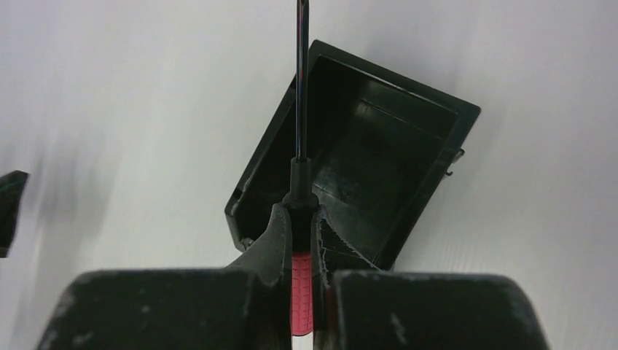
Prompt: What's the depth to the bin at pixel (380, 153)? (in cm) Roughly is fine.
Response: 28 centimetres

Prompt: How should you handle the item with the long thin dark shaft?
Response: Grip it firmly by its thicker end and move it slowly so the thin shaft doesn't knock into anything.

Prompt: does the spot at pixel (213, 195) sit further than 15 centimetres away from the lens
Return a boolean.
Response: True

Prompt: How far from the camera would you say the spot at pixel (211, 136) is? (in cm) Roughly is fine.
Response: 33 centimetres

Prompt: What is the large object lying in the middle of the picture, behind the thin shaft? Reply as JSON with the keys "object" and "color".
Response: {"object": "open box", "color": "black"}

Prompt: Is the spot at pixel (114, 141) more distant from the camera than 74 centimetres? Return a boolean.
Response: False

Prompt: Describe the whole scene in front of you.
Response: You are looking at a pale, plain surface with an open black box lying at an angle on it. Your dark gripper fingers are at the bottom, with a reddish piece between them and a thin dark shaft running up to the top of the view. Part of another dark object shows at the left edge.

